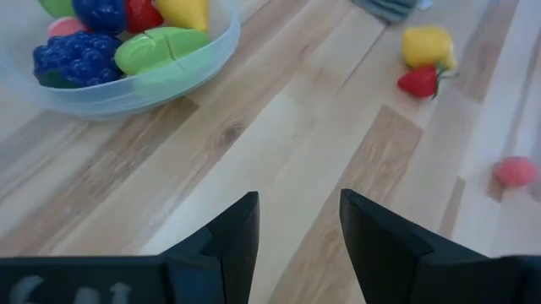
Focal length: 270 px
<question>How far is the bowl seen at (115,100) from me, looking through this camera?</question>
<answer>0.174 meters.</answer>
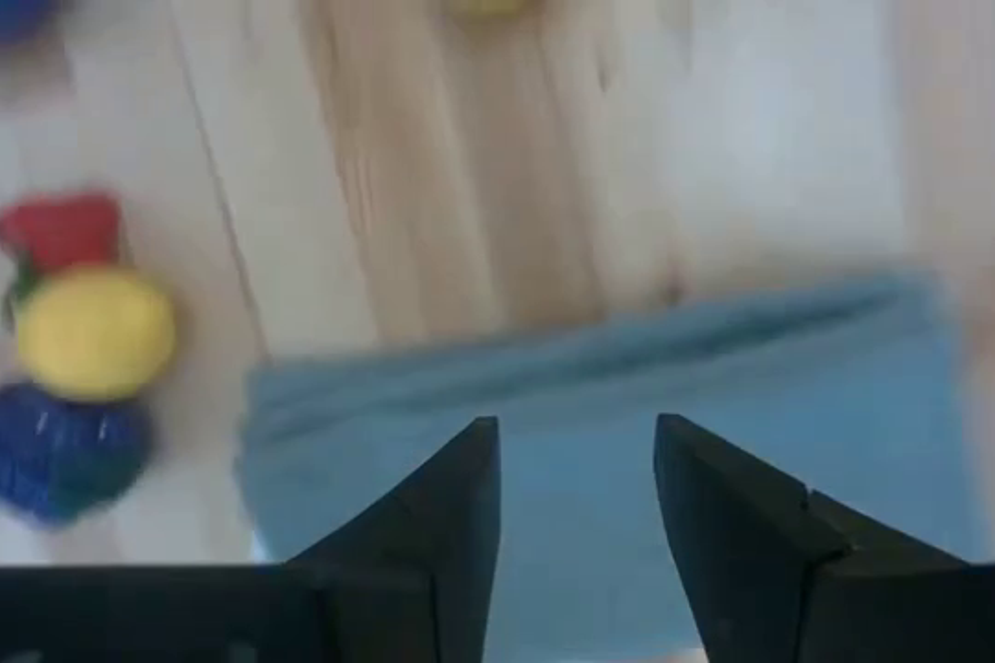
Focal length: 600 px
<question>How far is the red strawberry seen at (54,229) from me, looking through this camera?</question>
<answer>0.201 meters.</answer>
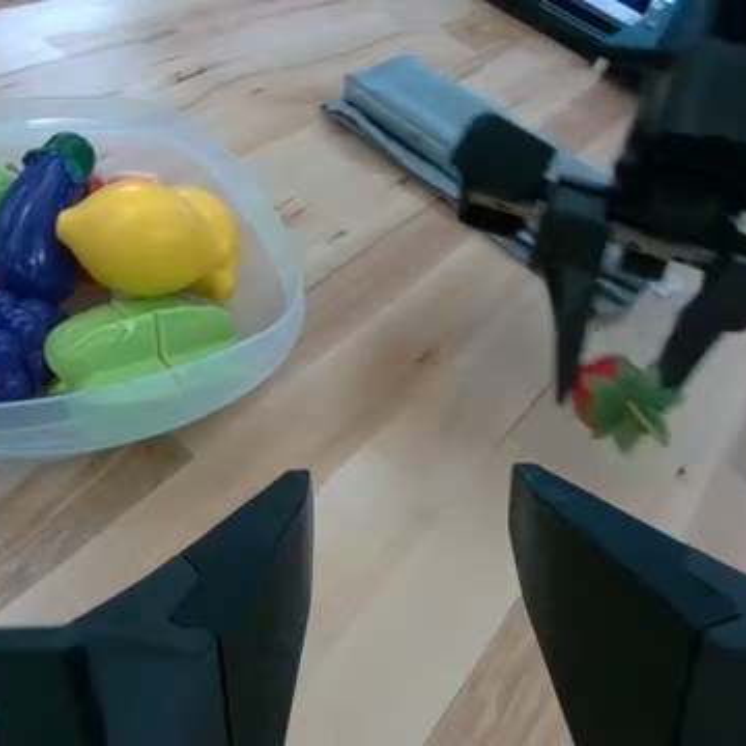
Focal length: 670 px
<question>How far is the red strawberry seen at (622,400) from me, looking through this camera?</question>
<answer>0.272 meters.</answer>
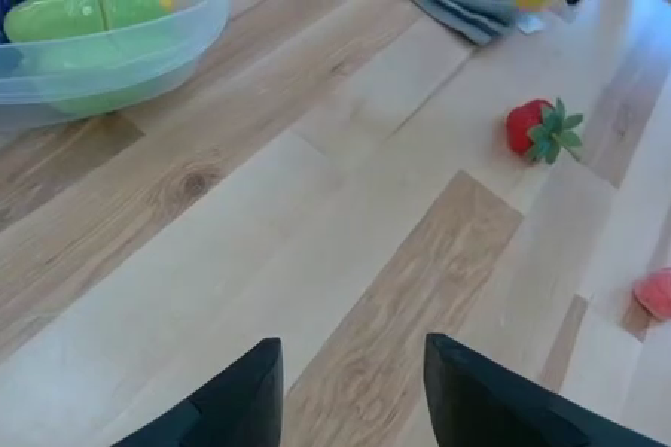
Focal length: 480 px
<question>How far is the pink toy ball seen at (667,291) from me, looking through this camera?</question>
<answer>0.255 meters.</answer>
